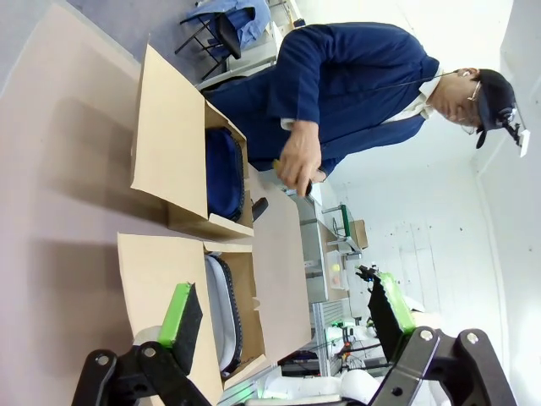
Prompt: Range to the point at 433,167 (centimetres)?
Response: It's roughly 345.2 centimetres from the lens.

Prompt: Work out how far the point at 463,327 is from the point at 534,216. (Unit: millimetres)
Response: Close to 1467 millimetres.

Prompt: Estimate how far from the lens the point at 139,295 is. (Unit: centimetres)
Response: The camera is 28.5 centimetres from the point at 139,295.

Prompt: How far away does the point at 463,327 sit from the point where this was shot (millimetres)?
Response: The camera is 2808 millimetres from the point at 463,327.

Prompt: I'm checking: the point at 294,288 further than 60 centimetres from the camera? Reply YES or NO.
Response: YES

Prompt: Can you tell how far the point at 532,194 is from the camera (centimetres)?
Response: I'd say 218.8 centimetres.

